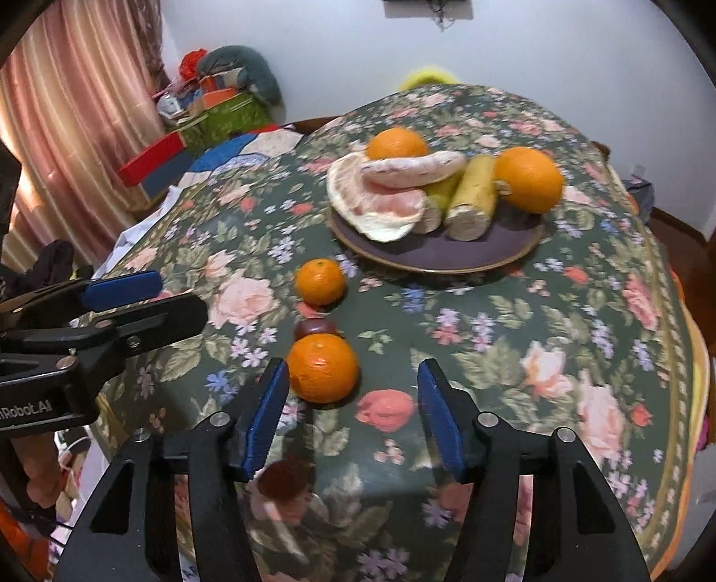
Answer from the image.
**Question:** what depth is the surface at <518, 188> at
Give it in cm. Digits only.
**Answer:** 18.1

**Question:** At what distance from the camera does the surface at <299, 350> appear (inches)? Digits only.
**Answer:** 5.3

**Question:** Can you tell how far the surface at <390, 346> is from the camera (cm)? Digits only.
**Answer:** 16.1

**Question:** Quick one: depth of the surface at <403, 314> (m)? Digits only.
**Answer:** 0.177

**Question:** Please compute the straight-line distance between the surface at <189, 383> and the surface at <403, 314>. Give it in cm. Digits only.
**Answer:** 14.6

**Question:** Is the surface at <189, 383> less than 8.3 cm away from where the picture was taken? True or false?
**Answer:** false

